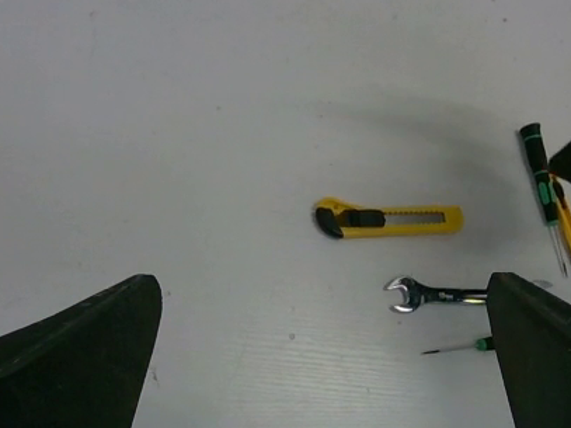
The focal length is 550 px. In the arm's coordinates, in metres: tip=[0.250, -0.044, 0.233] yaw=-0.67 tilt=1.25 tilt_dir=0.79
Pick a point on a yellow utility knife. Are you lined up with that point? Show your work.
Yellow utility knife: pixel (341, 219)
Spot straight below the gripper: (227, 364)
Error right in the picture ~ 0.077 m
Error up in the picture ~ 0.108 m
Picture right, in the arm's axes = (cos(yaw), sin(yaw)) = (cos(-0.67), sin(-0.67)) = (0.784, -0.621)
Picture up, in the arm's axes = (-sin(yaw), cos(yaw)) = (0.621, 0.784)
Move = error right * picture right + error up * picture up = 0.077 * (0.784, -0.621) + 0.108 * (0.621, 0.784) = (0.127, 0.037) m
Target = tip + move = (0.250, -0.044) + (0.127, 0.037) = (0.377, -0.007) m
Distance to move = sqrt(0.127**2 + 0.037**2) = 0.132 m
Lined up (within 0.02 m)? 0.132 >= 0.02, so no
